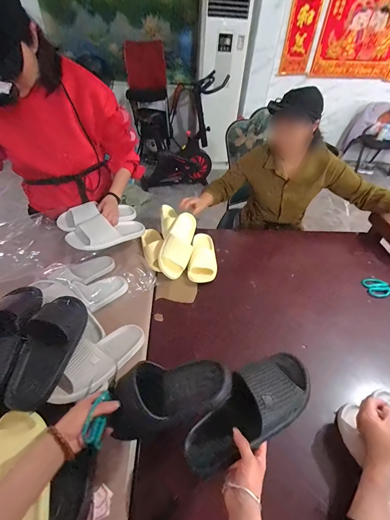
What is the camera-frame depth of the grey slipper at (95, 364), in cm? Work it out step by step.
Edges: (129, 324), (58, 404)
Real size across the view ≈ 26.3 cm
Size in the image = √((129 - 58)² + (404 - 324)²) = 107 px
Focal length ≈ 250 px
Distance from the camera = focal length × real size / size in the image = 250 × 26.3 / 107 = 61.4 cm
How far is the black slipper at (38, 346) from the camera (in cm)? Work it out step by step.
Edges: (43, 304), (43, 404)
Real size across the view ≈ 23.0 cm
Size in the image = 404 - 304 = 100 px
Distance from the camera = focal length × real size / size in the image = 250 × 23.0 / 100 = 57.5 cm
